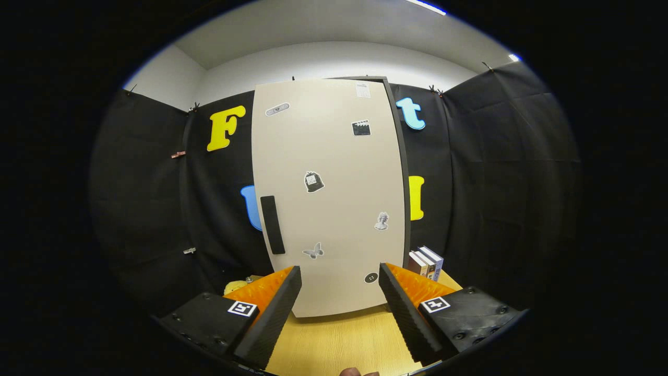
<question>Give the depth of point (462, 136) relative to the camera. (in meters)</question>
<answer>approximately 0.847 m</answer>
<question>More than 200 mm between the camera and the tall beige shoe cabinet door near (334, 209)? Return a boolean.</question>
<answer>true</answer>
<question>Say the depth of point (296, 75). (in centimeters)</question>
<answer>approximately 85.6 cm</answer>
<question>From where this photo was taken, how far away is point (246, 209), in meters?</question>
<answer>approximately 0.775 m</answer>
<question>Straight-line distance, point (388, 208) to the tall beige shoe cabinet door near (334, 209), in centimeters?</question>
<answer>approximately 11.9 cm</answer>
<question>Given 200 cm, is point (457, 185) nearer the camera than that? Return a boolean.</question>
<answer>true</answer>
